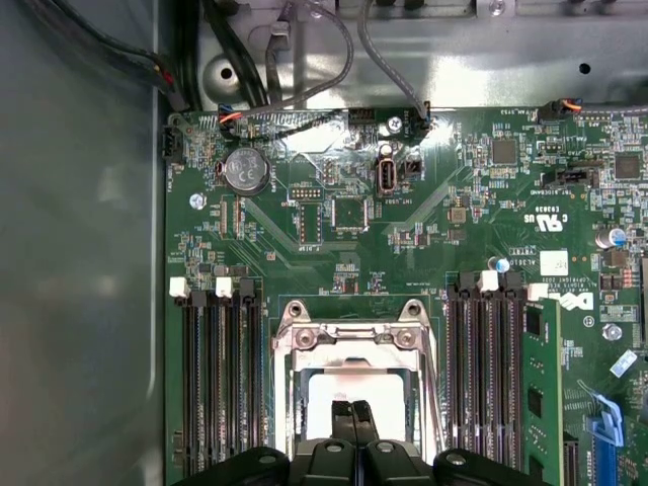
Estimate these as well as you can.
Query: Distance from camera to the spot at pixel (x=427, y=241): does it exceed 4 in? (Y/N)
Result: Y
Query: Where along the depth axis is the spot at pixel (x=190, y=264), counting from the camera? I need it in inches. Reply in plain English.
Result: From the lens, the spot at pixel (x=190, y=264) is about 7.5 in away.
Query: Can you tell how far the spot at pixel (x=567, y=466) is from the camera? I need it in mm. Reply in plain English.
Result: The camera sees the spot at pixel (x=567, y=466) at a depth of 176 mm.
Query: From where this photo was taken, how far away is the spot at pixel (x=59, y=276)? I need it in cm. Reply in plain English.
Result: The depth of the spot at pixel (x=59, y=276) is 12.3 cm.
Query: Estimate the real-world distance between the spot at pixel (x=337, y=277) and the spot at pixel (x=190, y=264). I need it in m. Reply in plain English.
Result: The distance separating the spot at pixel (x=337, y=277) and the spot at pixel (x=190, y=264) is roughly 0.070 m.
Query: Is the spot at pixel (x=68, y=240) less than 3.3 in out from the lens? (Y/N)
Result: N
